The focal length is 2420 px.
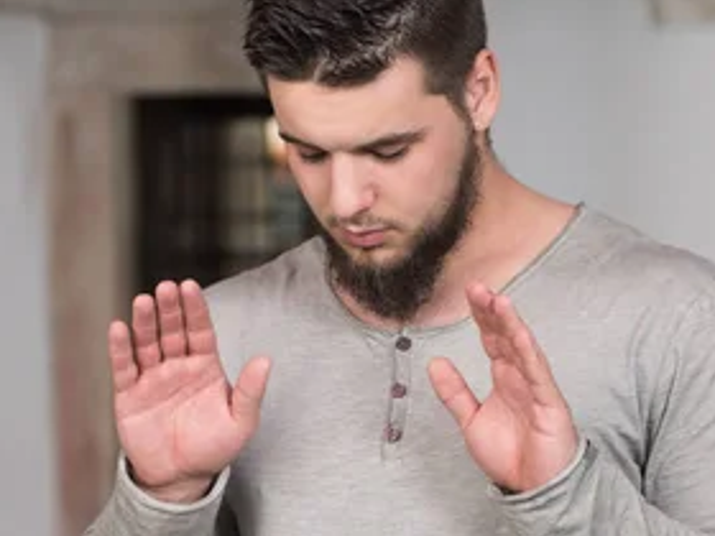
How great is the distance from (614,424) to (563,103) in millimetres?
5730

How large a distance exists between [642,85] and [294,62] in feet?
18.7

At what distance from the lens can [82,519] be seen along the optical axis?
28.1 ft

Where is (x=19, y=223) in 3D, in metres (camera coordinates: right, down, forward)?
(-1.21, -0.16, 8.61)

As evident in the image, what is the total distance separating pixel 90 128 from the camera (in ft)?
28.0

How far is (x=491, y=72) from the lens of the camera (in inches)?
85.6

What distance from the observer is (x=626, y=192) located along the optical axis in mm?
7647

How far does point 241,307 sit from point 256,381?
267mm

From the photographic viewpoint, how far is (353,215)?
81.4 inches

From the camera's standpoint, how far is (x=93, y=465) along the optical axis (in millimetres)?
8530

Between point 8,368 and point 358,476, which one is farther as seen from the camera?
point 8,368

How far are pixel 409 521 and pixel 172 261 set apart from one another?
262 inches

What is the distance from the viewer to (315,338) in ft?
7.36

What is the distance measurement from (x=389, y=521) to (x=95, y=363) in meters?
6.48

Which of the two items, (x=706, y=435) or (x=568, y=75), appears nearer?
(x=706, y=435)

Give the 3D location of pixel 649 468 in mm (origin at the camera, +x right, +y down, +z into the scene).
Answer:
(253, 173, 2101)

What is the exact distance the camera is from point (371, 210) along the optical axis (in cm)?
207

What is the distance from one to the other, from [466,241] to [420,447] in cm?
19

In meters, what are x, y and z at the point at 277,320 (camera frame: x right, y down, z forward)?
(-0.08, 0.05, 2.28)

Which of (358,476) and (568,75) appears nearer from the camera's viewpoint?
(358,476)

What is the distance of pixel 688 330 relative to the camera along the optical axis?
6.80 ft
